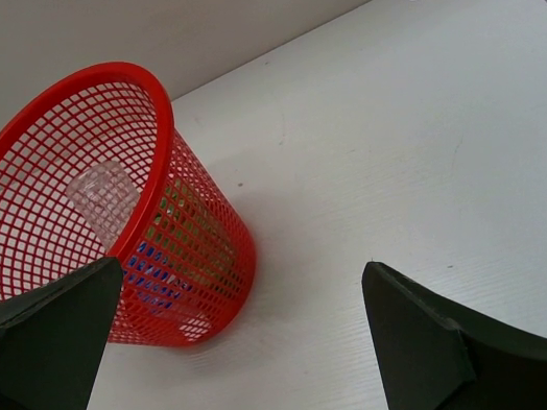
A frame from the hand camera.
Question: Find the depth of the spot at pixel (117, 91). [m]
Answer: Approx. 0.374 metres

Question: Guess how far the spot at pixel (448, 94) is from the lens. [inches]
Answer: Approx. 18.1 inches

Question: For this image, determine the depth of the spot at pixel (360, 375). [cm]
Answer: Approx. 36.0 centimetres

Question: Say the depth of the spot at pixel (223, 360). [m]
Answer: Approx. 0.422 metres

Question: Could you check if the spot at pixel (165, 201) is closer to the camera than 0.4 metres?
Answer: Yes

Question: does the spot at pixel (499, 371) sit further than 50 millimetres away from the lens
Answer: Yes

